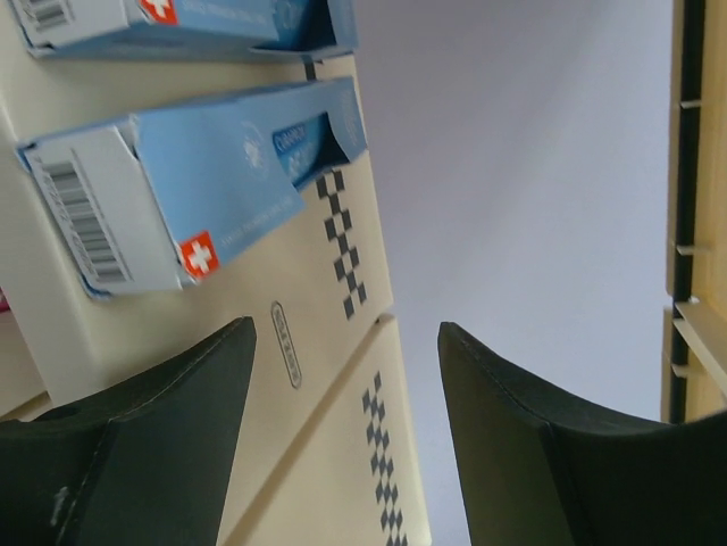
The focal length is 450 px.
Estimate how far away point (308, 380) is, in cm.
21.8
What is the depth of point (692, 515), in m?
0.038
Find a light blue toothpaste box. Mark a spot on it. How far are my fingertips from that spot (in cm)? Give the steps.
Where the fingertips would meet: pixel (347, 334), depth ≈ 14.9 cm
Light blue toothpaste box: pixel (157, 196), depth ≈ 9.2 cm
Forward = object depth − fingertip depth = 9.2 − 14.9 = -5.7 cm
Right of the fingertips ≈ -3.7 cm
Down from the fingertips ≈ -3.6 cm
Total distance = √(forward² + right² + down²) = √((-5.7)² + (-3.7)² + (-3.6)²) = 7.7 cm
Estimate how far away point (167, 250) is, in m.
0.097
